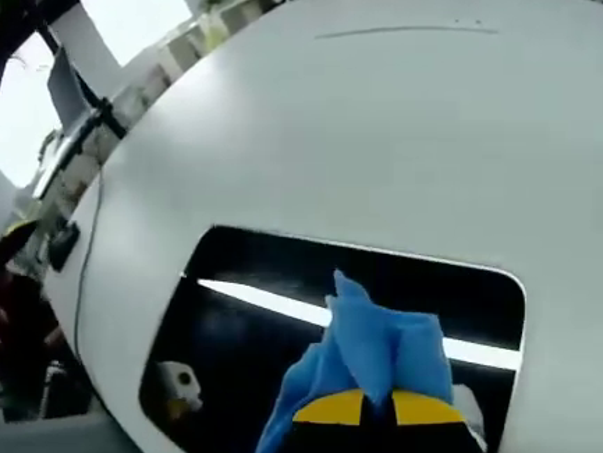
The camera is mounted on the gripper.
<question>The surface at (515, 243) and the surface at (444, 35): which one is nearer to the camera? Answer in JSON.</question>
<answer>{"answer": "surface at (515, 243)"}</answer>
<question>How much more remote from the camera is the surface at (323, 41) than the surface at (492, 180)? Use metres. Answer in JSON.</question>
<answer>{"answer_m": 0.258}</answer>
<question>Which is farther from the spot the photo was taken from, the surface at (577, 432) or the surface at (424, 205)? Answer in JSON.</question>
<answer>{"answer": "surface at (424, 205)"}</answer>
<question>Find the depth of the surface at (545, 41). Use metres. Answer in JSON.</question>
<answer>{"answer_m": 0.239}</answer>
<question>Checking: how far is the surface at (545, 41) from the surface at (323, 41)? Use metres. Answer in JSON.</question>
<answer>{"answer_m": 0.339}</answer>
